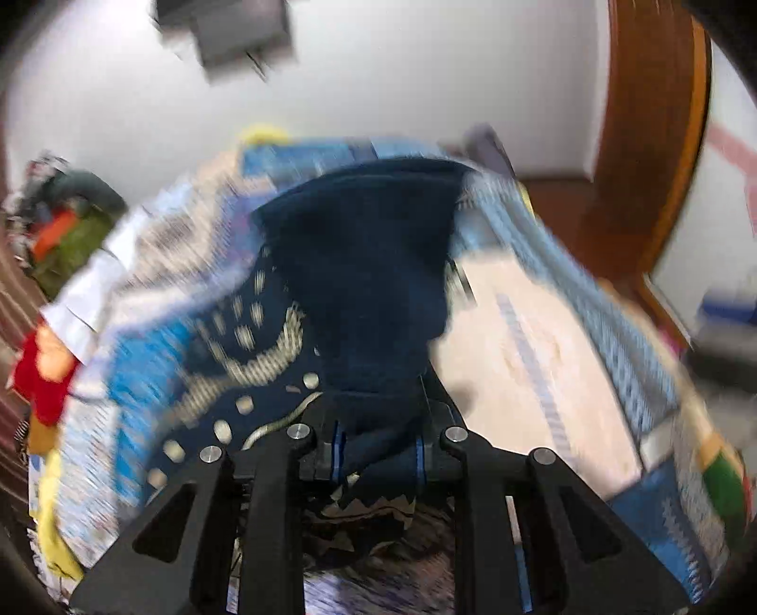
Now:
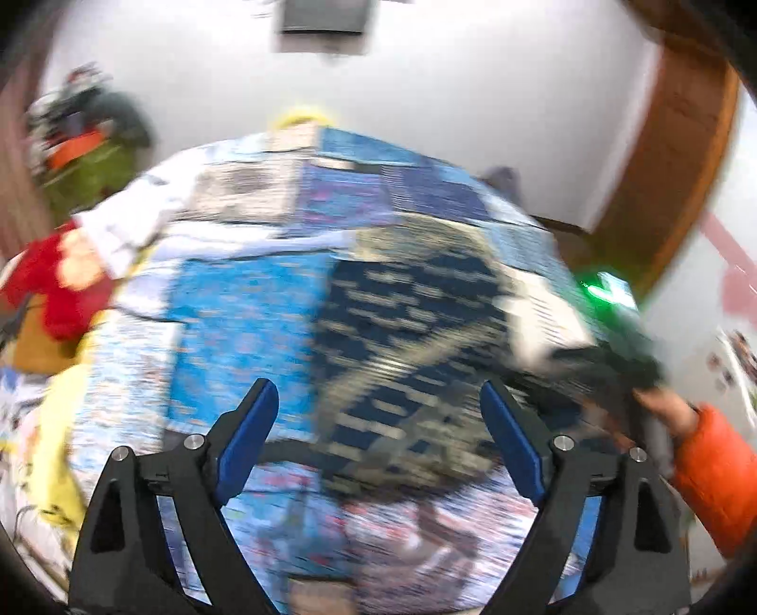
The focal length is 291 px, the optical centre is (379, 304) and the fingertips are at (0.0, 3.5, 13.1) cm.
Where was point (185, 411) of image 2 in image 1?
[131, 484]
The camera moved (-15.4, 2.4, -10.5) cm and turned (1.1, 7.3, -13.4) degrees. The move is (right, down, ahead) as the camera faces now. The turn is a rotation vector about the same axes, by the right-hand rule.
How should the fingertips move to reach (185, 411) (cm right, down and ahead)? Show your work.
Match in image 1: (131, 484)
Lens distortion: too large to triangulate
Estimated depth ≈ 25.8 cm
Right of the camera ≈ -21.8 cm
Down from the camera ≈ 12.0 cm
From the fingertips = (right, down, depth) − fingertips = (-21.8, 12.0, 25.8) − (0.0, 3.5, 13.1) = (-21.8, 8.5, 12.7) cm
Would the fingertips close on that exact spot? no
